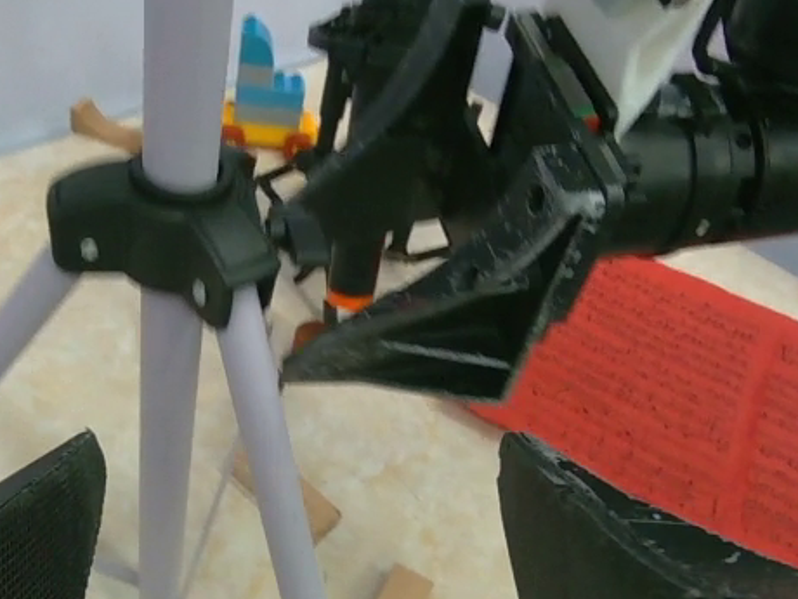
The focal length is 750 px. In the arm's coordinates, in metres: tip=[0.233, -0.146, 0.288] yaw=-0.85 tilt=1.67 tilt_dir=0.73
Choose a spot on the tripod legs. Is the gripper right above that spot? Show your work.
Tripod legs: pixel (188, 372)
Spot straight below the gripper: below the image
Offset right in the image: about -0.029 m
Offset up in the image: about 0.065 m
Image right, in the arm's axes = (cos(yaw), sin(yaw)) = (cos(-0.85), sin(-0.85)) = (0.660, -0.751)
Image up, in the arm's axes = (-sin(yaw), cos(yaw)) = (0.751, 0.660)
Move = offset right * image right + offset up * image up = -0.029 * (0.660, -0.751) + 0.065 * (0.751, 0.660) = (0.030, 0.065) m
Target = tip + move = (0.233, -0.146) + (0.030, 0.065) = (0.263, -0.081) m
Length of the move = sqrt(0.030^2 + 0.065^2) = 0.072 m
Lined up (within 0.02 m)? 0.072 >= 0.02, so no
